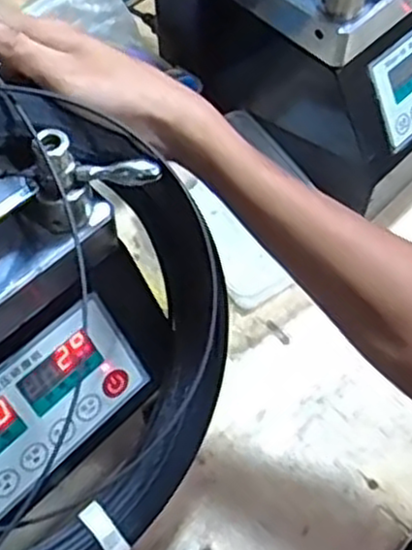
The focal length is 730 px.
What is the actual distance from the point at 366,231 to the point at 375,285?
0.104ft

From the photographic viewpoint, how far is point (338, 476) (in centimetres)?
60.7

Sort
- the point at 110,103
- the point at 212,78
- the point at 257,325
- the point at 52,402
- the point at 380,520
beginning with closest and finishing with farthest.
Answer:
1. the point at 110,103
2. the point at 52,402
3. the point at 380,520
4. the point at 257,325
5. the point at 212,78

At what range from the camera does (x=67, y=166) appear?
1.327 feet

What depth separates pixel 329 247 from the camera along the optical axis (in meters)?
0.408

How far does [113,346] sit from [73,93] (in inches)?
7.01

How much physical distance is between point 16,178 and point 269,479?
332mm

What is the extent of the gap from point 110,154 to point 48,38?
75 mm

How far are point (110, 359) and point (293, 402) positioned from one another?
202mm

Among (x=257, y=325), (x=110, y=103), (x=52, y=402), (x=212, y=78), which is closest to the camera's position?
(x=110, y=103)

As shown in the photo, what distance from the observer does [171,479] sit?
1.711 ft

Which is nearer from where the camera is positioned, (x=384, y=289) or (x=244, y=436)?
(x=384, y=289)

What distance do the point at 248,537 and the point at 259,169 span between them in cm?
31.6

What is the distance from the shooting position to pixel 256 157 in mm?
410

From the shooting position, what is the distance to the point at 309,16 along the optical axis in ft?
1.766

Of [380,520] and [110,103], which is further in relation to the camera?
[380,520]

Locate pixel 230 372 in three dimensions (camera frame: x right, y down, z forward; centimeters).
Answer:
(2.2, 8.4, 65.1)

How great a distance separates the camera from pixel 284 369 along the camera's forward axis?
0.651 meters

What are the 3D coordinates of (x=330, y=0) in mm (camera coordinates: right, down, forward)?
(92, -204, 518)

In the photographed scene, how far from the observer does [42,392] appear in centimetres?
47.9

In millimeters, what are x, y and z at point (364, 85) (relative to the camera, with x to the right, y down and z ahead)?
(131, -156, 580)

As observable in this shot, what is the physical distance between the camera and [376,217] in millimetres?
730

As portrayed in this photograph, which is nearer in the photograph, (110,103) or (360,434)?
(110,103)
